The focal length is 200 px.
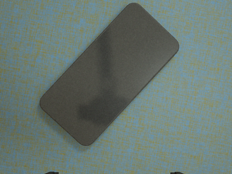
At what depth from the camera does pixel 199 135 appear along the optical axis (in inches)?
8.77

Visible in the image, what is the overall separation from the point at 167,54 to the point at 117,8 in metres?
0.075

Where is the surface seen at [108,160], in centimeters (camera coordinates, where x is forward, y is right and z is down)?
(22.0, -0.8, 8.2)

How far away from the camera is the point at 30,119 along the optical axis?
217 millimetres

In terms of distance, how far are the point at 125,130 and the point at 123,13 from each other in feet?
0.419

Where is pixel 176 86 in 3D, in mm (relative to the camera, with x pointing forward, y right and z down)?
(221, 68, 0)

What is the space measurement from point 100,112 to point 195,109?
0.349ft

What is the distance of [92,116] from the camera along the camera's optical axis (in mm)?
211

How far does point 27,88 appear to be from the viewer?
0.709ft

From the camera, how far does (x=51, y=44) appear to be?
0.709ft

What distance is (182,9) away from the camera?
220 mm

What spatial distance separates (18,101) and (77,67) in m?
0.076

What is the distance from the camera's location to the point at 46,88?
0.217m

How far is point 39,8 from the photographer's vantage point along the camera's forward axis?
0.706 feet
